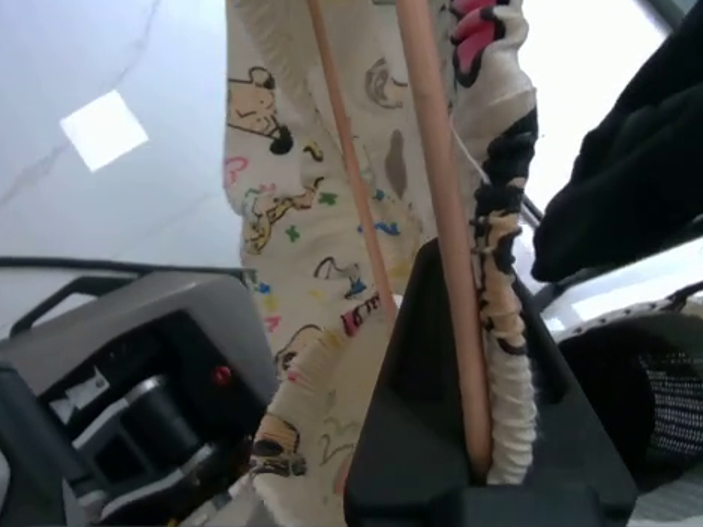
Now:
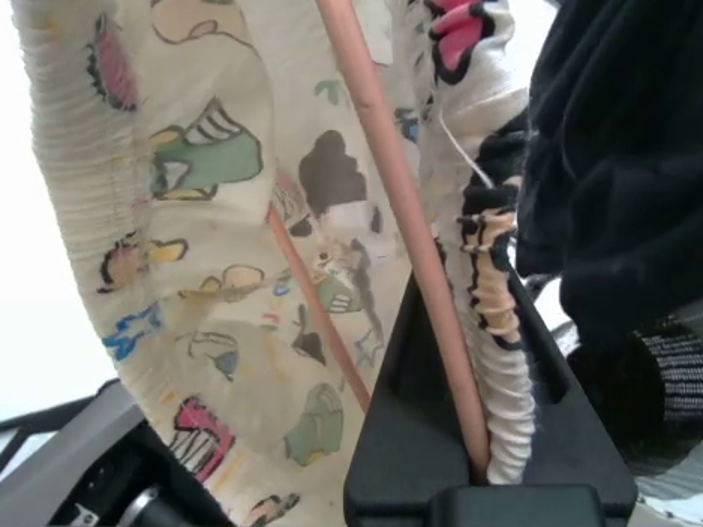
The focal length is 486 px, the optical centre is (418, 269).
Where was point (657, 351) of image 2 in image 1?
[658, 387]
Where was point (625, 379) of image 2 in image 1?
[618, 404]
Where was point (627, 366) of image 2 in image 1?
[623, 392]
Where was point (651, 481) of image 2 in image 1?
hidden
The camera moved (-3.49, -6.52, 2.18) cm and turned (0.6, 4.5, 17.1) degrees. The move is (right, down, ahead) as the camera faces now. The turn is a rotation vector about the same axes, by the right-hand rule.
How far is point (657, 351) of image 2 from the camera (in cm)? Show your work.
In image 1: (658, 387)
Lens distortion: small
Corrected for the turn = (658, 387) rotated by (-0.6, -4.5, -17.1) degrees = (637, 320)
Disparity in y = 320 - 351 = -31 px
Pixels from centre = 320 - 269 = 51 px
Depth = (focal length * move down - pixels from centre * move ahead) / disparity = (486 * (-6.52) - 51 * 2.18) / (-31) = (-3168.72 - 111.18) / (-31) = -3279.9 / (-31) = 105.8 cm
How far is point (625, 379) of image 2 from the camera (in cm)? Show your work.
In image 1: (618, 404)
Lens distortion: small
Corrected for the turn = (618, 404) rotated by (-0.6, -4.5, -17.1) degrees = (606, 348)
Disparity in y = 348 - 379 = -31 px
Pixels from centre = 348 - 269 = 79 px
Depth = (focal length * move down - pixels from centre * move ahead) / disparity = (486 * (-6.52) - 79 * 2.18) / (-31) = (-3168.72 - 172.22) / (-31) = -3340.94 / (-31) = 107.8 cm
